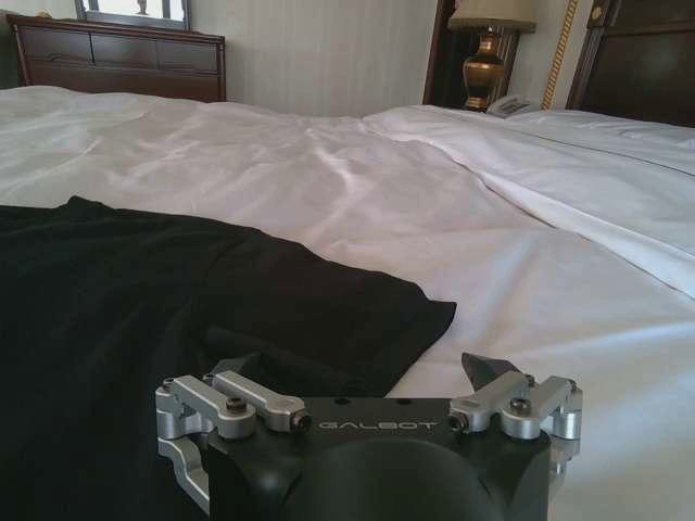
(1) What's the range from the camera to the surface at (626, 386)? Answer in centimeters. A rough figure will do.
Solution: Depth: 25 centimeters.
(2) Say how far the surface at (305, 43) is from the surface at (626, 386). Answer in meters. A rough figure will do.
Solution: About 3.16 meters, straight-line.
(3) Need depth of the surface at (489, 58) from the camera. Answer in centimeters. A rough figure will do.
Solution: That's 205 centimeters.
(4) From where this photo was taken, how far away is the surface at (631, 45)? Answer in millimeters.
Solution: 1493 millimeters, roughly.
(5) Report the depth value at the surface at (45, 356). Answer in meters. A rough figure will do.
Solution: That's 0.22 meters.
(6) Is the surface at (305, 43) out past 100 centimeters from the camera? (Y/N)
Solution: Y
